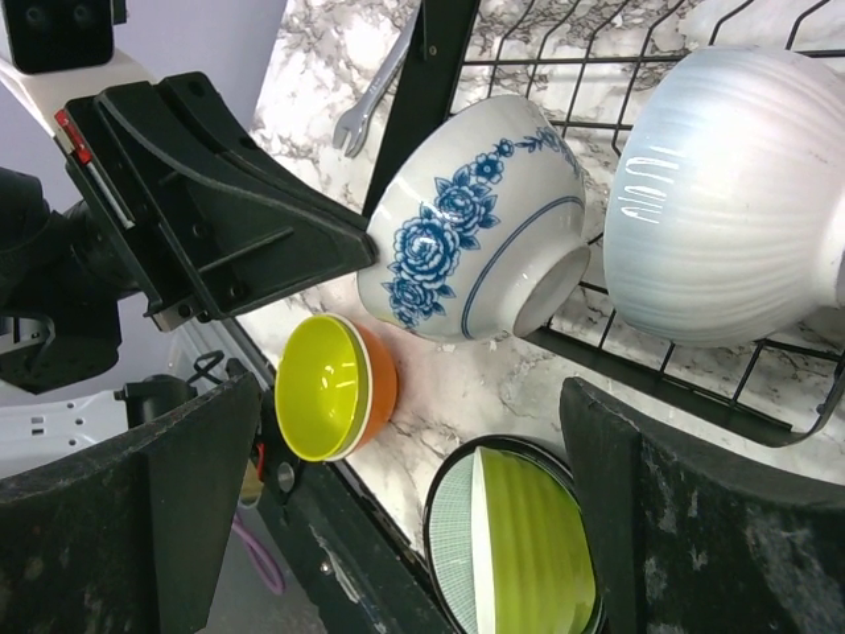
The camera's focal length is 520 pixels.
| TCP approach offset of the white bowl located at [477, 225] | 6.1cm |
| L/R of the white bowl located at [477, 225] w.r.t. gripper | Right |
